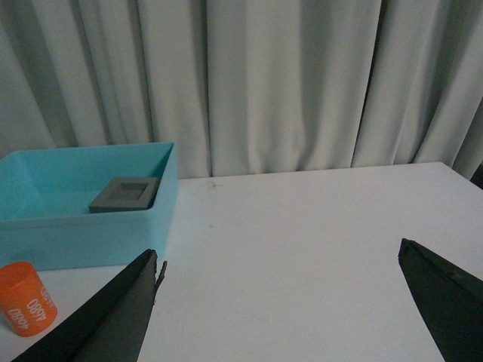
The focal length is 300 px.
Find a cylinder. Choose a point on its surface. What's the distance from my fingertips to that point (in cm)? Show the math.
Where the fingertips would meet: pixel (265, 252), depth ≈ 10.0 cm
Cylinder: pixel (25, 298), depth ≈ 33.9 cm
Forward = object depth - fingertip depth = 33.9 - 10.0 = 23.9 cm
Right of the fingertips ≈ -25.5 cm
Down from the fingertips ≈ 10.7 cm
Distance = √(forward² + right² + down²) = √(23.9² + (-25.5)² + 10.7²) = 36.6 cm
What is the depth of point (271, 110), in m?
0.623
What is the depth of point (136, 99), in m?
0.569
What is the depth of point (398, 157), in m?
0.713
